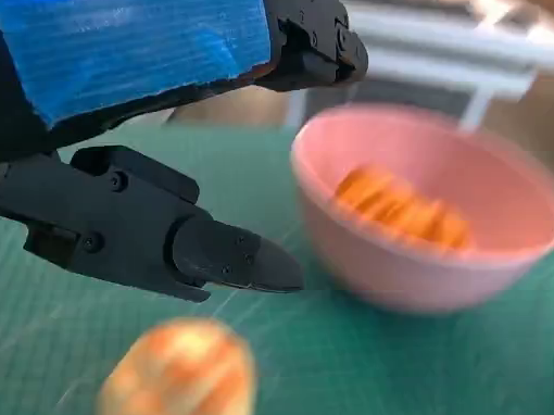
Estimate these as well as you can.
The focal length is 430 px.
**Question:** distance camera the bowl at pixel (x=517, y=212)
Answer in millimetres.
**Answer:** Close to 331mm.

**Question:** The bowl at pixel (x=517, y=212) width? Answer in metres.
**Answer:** 0.157m, roughly.

